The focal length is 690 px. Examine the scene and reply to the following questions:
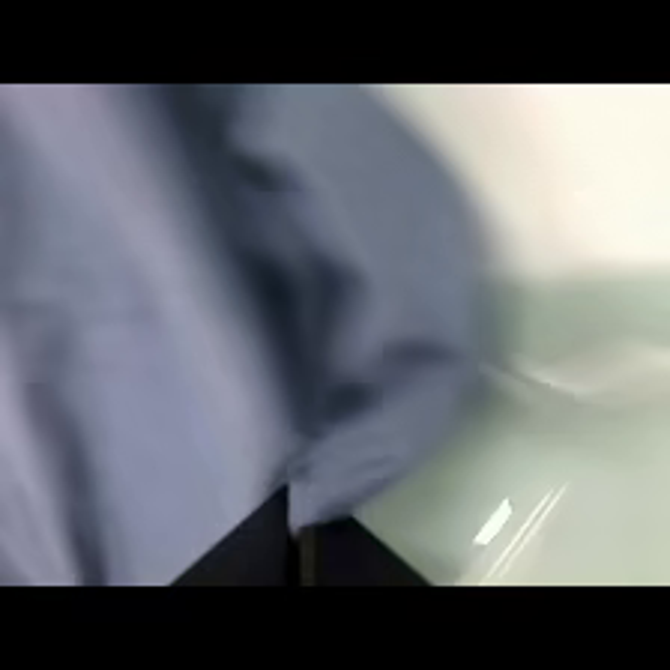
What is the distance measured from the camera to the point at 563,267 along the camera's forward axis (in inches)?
5.46

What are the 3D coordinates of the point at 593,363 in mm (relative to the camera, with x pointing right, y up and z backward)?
(63, 2, -143)

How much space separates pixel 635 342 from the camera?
0.444ft

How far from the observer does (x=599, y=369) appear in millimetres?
143

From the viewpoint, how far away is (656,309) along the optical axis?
0.427 ft

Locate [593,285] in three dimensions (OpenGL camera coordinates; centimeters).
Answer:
(6.0, 1.7, -13.6)

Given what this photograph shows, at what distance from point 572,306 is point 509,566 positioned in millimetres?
77

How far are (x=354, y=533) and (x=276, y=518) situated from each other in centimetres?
2.0

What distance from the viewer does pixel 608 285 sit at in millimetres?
134

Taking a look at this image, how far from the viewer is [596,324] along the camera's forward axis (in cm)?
13.9

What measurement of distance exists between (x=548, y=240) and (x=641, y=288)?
0.020 m

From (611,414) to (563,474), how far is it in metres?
0.021

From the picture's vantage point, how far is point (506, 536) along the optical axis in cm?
17.8

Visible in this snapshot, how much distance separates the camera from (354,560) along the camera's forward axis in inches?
5.61

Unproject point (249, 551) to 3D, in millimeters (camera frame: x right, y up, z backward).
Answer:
(-9, -39, -147)

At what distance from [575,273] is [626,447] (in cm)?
4.0

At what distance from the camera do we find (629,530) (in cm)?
15.4

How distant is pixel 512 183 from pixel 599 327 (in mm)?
34
